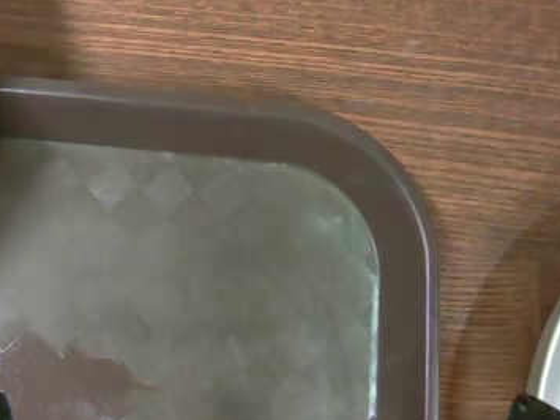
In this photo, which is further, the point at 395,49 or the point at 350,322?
the point at 395,49

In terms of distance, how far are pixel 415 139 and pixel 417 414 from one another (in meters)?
0.09

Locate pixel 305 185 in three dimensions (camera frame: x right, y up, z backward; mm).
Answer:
(8, 8, -166)

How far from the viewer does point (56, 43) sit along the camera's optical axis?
170 mm

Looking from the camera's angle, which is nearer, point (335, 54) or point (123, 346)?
point (123, 346)

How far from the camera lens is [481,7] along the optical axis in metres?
0.19

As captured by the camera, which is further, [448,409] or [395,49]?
[395,49]

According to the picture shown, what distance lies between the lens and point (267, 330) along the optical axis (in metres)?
0.15

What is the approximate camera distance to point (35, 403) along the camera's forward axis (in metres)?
0.14

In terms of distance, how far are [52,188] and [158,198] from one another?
3.3cm

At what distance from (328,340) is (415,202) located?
0.05 meters

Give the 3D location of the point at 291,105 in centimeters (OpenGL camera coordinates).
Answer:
(0.3, 3.2, -16.0)

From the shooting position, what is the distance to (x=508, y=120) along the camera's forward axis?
0.18 meters

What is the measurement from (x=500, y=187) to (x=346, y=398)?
88mm

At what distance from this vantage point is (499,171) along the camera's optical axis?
178mm

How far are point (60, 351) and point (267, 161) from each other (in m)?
0.09

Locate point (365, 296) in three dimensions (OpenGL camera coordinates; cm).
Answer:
(2.6, -2.7, -16.1)

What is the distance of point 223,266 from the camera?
15.8cm

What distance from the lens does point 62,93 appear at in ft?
0.49

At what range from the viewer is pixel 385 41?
18.4cm

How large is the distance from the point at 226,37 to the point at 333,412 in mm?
128
